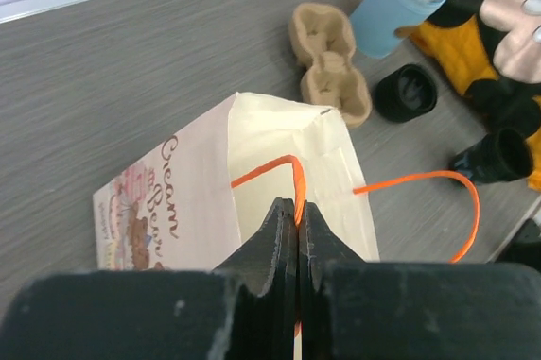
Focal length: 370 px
A gripper closing on the cup near column 501, row 157 needs an opening of about 2.9in.
The camera is separated from the cup near column 501, row 157 by 23.3in.
